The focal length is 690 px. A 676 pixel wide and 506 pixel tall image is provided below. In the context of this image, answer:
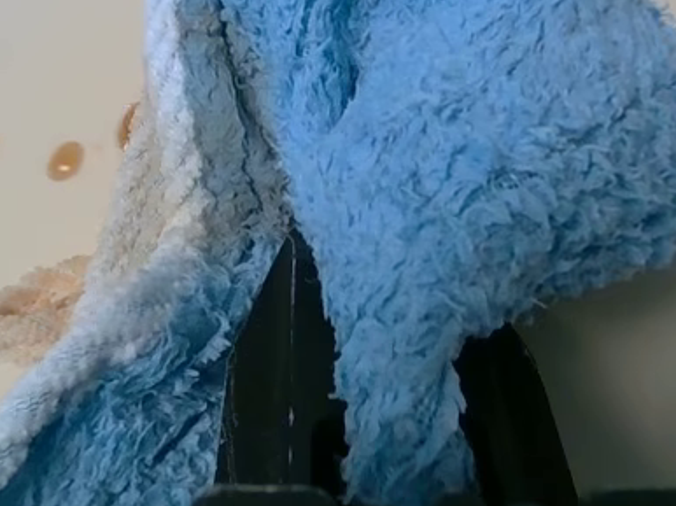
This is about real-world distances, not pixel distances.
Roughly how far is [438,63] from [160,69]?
0.046 meters

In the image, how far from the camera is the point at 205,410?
0.102 m

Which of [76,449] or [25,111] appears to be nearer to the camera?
[76,449]

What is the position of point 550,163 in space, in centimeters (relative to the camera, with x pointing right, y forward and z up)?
(2.5, 8.3, 1.1)

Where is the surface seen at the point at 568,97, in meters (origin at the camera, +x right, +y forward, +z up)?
(0.028, 0.084, 0.019)

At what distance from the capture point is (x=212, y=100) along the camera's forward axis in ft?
0.355

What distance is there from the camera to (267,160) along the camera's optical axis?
0.110 m

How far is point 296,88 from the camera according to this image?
0.329 feet

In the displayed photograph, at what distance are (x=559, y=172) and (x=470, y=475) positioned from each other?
0.037m

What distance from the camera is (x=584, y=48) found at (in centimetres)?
8.6

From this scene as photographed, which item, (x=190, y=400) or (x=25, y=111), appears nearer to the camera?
(x=190, y=400)

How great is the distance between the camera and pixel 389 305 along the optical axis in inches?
3.27

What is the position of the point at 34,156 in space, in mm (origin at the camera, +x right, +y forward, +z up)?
(-67, 147, 21)

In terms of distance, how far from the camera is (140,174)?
0.113 m

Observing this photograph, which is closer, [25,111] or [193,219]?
[193,219]

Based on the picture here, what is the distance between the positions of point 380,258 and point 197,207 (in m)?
0.035

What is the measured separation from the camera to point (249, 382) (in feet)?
0.279

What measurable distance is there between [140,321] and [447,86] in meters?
0.053

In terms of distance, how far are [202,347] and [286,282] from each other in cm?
1.7

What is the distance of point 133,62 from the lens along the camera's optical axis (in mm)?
149
